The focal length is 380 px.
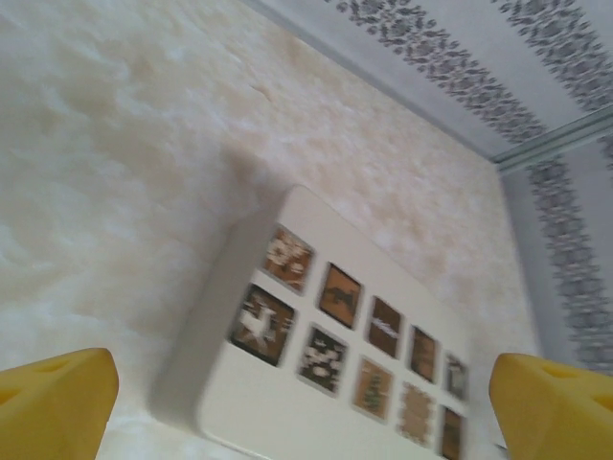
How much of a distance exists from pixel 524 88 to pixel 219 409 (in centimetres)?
71.5

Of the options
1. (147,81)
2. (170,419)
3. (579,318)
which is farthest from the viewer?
(579,318)

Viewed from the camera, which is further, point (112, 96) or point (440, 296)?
point (440, 296)

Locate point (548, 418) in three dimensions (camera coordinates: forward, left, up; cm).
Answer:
(7.4, -4.9, -3.7)

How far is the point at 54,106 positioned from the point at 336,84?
34.5 cm

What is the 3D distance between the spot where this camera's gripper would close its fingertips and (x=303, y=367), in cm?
15.3

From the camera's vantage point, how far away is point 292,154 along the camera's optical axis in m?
0.413

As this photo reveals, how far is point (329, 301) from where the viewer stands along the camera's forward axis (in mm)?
268

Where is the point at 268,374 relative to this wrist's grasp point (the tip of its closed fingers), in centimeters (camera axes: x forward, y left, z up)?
(12.8, 1.9, -4.9)

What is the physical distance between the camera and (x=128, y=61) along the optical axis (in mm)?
318

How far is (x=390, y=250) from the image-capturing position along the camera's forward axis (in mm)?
474

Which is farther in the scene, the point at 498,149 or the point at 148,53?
the point at 498,149

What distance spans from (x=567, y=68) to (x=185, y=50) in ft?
2.000

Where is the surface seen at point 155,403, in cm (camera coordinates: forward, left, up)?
(24.9, 9.6, -11.4)

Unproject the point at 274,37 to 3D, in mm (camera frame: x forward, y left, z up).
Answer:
(452, 31, 235)

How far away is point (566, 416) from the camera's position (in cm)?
6.9

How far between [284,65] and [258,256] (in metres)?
0.296

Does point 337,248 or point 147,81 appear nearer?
point 337,248

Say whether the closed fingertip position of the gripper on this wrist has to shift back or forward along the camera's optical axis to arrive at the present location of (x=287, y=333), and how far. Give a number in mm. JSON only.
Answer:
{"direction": "forward", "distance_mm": 144}

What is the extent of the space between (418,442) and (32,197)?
32.4 centimetres

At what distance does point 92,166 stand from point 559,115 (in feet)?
2.654

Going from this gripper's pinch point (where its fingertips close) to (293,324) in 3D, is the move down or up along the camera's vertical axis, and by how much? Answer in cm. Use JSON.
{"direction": "down", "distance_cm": 2.4}

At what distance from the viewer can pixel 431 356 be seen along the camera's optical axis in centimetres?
32.4

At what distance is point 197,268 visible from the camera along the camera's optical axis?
304 mm

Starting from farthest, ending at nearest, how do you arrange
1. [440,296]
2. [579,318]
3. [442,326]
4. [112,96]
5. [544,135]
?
[544,135]
[579,318]
[440,296]
[442,326]
[112,96]

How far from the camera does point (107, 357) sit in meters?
0.092

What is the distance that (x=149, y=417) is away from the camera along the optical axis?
0.251 meters
